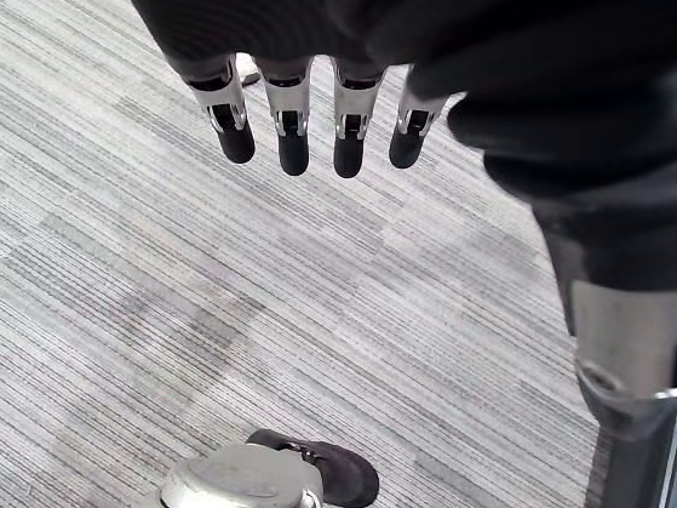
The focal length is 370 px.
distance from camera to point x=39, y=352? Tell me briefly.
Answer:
51.3 centimeters, roughly.
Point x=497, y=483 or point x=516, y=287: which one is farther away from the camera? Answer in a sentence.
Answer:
Point x=516, y=287, it's more distant.
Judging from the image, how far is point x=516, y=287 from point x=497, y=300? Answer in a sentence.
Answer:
I get 4.6 centimeters.
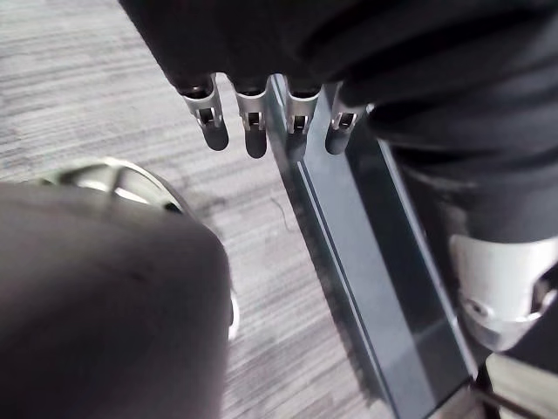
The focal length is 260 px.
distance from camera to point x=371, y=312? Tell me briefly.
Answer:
52.6 centimeters, roughly.
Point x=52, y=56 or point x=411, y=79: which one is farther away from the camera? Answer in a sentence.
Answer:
Point x=52, y=56, it's more distant.
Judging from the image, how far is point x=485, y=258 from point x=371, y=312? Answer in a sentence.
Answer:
I get 48.1 centimeters.
